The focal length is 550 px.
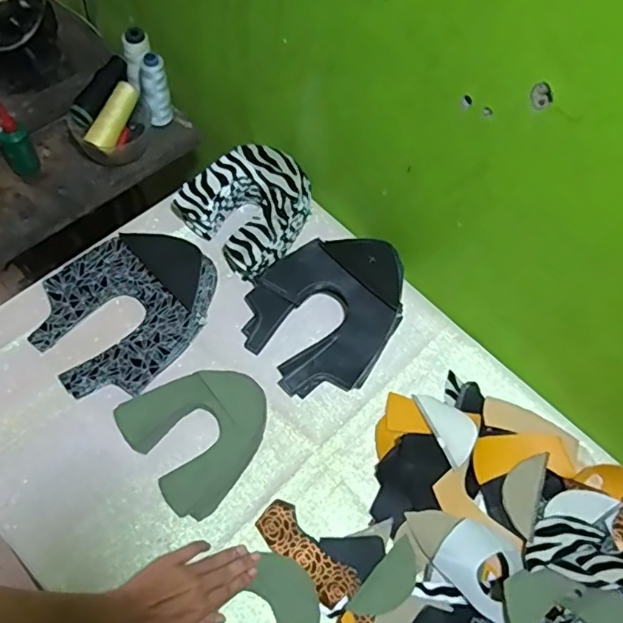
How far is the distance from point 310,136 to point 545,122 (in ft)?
1.10

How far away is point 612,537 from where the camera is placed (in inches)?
25.37

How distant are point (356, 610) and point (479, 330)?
0.39 metres

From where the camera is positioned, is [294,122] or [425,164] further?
[294,122]

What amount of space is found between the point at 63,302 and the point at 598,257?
2.027ft

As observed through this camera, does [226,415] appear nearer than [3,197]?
Yes

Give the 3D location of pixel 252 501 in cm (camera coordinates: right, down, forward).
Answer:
(-7.1, 22.5, 63.4)

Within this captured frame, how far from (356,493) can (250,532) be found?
0.13m

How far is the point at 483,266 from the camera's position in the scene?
0.69m

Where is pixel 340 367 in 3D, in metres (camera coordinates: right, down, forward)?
(0.036, 0.072, 0.704)

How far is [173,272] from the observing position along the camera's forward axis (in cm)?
70.0

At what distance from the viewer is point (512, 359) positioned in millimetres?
737

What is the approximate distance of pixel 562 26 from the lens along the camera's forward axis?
1.539 feet

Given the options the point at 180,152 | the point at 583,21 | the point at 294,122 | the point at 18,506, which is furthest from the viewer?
the point at 180,152

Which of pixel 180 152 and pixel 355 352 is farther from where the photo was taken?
pixel 180 152

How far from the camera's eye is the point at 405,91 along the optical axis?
612 mm

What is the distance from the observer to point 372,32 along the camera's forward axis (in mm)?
586

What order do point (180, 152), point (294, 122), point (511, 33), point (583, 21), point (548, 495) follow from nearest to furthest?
point (583, 21), point (511, 33), point (548, 495), point (294, 122), point (180, 152)

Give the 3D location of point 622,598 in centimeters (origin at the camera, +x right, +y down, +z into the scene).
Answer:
(31.7, 29.5, 58.2)

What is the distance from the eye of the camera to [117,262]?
2.318ft

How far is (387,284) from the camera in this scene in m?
0.74

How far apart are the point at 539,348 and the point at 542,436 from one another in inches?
4.27

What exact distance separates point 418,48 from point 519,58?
4.17 inches
